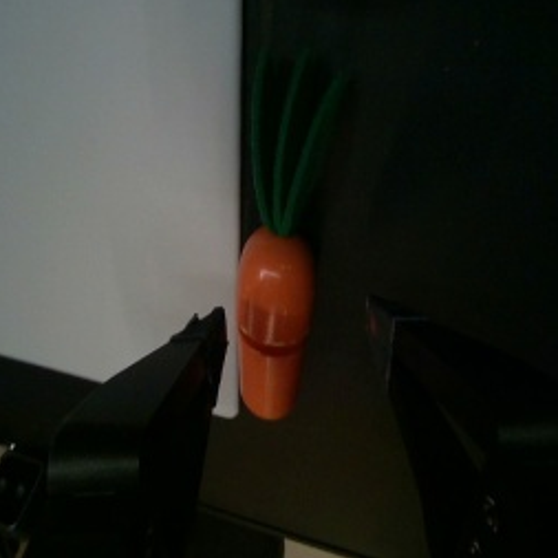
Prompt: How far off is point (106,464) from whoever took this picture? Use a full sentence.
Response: In camera coordinates, point (106,464) has a depth of 2.8 in.

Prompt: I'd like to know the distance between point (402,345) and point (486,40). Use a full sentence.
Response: A string stretched from point (402,345) to point (486,40) would measure 3.5 in.

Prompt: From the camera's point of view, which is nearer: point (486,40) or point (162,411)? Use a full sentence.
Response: Of point (162,411) and point (486,40), the one nearer the lens is point (162,411).

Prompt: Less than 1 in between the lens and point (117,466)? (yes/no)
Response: no

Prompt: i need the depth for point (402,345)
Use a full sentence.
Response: The distance between the lens and point (402,345) is 4.4 in.

